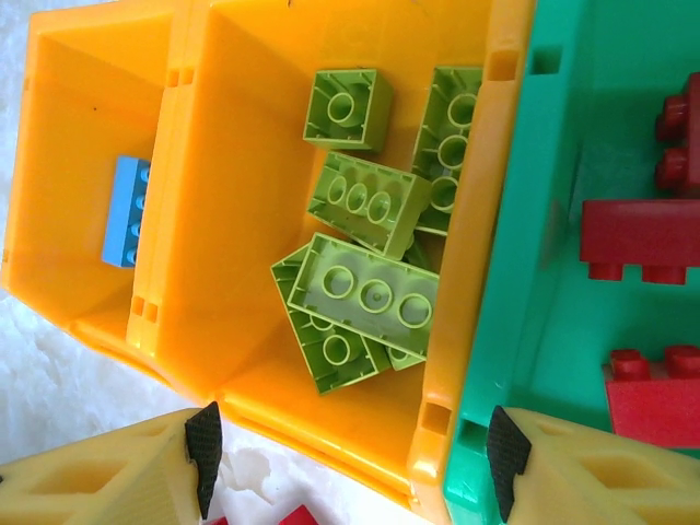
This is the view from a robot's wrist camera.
gripper translation to the green bin at (536, 252):
right by 0.042m; up by 0.033m; forward by 0.021m
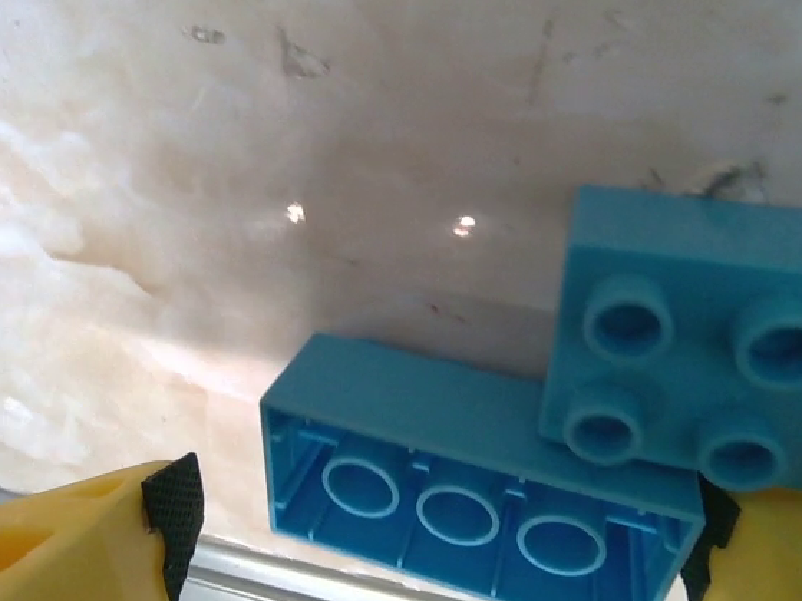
gripper translation to the studded blue brick at (715, 284):
right by 0.033m; up by 0.043m; back by 0.010m
